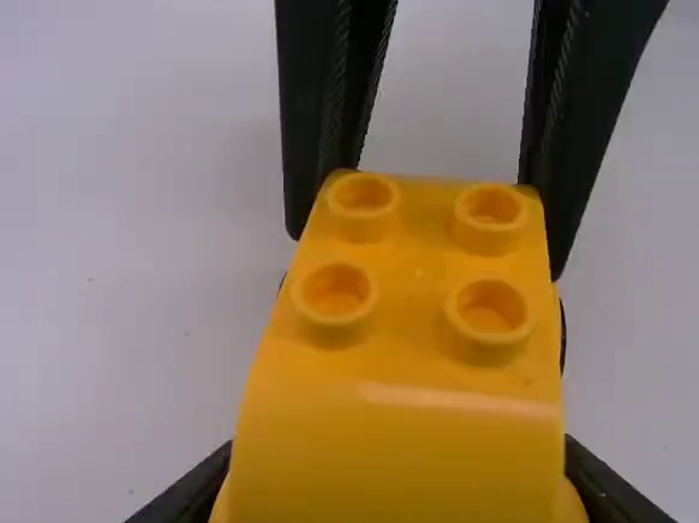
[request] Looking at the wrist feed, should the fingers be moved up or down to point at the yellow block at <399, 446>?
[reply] up
